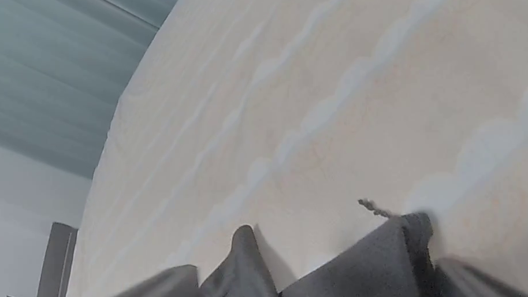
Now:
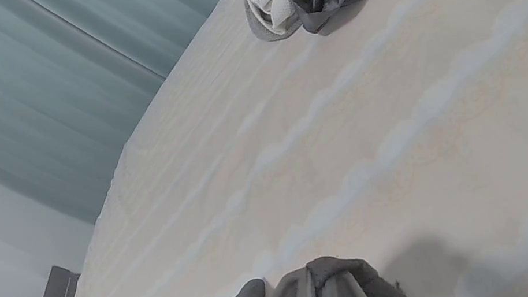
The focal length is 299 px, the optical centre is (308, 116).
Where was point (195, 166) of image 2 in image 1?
[191, 97]
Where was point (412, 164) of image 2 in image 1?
[408, 55]
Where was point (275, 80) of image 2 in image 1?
[272, 4]
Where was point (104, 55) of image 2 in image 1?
[97, 7]
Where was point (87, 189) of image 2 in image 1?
[84, 144]
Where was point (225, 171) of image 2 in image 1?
[221, 95]
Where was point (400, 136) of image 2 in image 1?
[396, 32]
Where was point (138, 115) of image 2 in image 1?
[133, 67]
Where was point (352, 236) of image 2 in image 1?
[348, 130]
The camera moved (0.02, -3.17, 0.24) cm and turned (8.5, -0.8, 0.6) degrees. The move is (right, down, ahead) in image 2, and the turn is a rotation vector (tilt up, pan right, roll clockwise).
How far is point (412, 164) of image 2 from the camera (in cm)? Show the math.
In image 1: (408, 55)
Lens distortion: small
Corrected for the turn = (408, 55) rotated by (-8.5, 0.8, -0.6) degrees = (410, 99)
Parallax in y = 99 - 164 = -65 px
Pixels from centre = 99 - 116 = -17 px
Depth = (focal length × move down - pixels from centre × move ahead) / parallax = (299 × (-3.17) - (-17) × 0.24) / (-65) = (-947.83 - (-4.08)) / (-65) = -943.75 / (-65) = 14.5 cm
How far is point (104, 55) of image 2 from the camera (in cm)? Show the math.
In image 1: (97, 7)
Lens distortion: too large to triangulate
Depth by eye ≈ 136.0 cm
